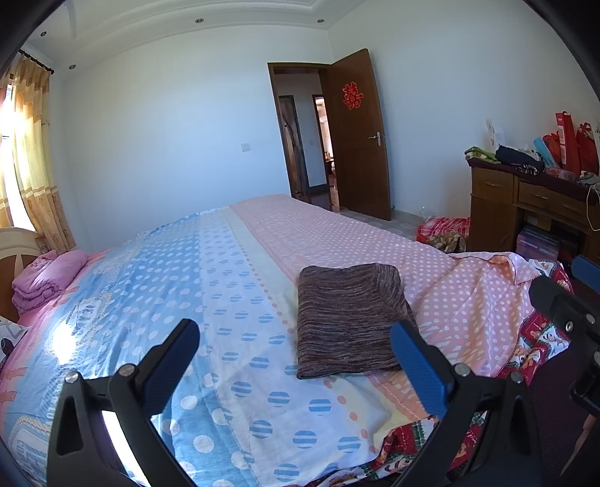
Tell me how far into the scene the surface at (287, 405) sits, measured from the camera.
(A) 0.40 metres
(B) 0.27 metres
B
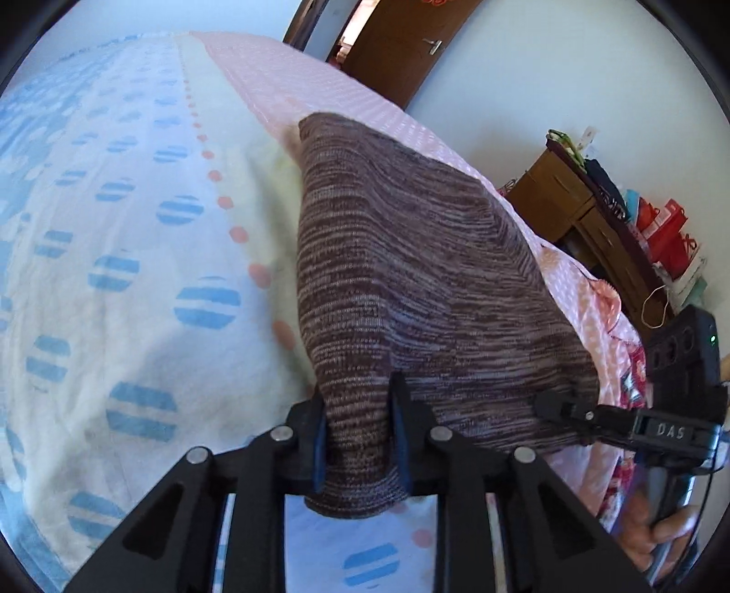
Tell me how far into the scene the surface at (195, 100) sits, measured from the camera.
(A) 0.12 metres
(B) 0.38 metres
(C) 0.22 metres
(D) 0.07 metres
C
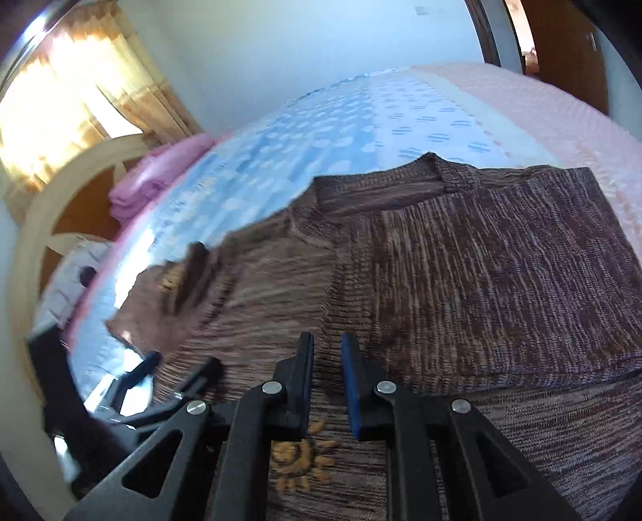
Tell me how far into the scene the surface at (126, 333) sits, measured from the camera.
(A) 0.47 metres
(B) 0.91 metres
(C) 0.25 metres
C
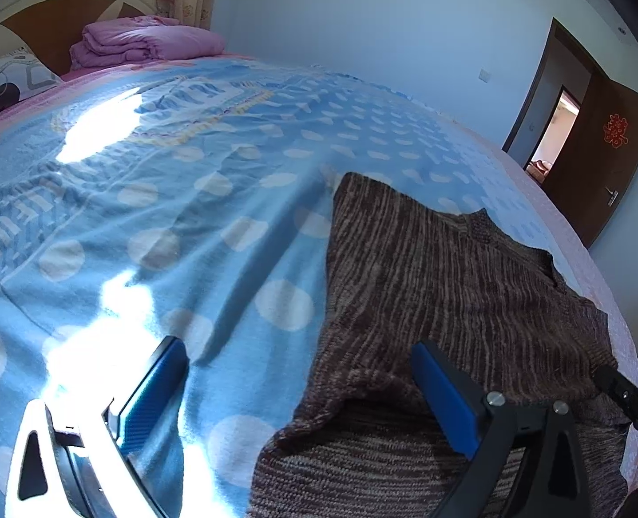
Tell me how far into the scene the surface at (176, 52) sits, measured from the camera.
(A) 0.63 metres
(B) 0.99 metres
A
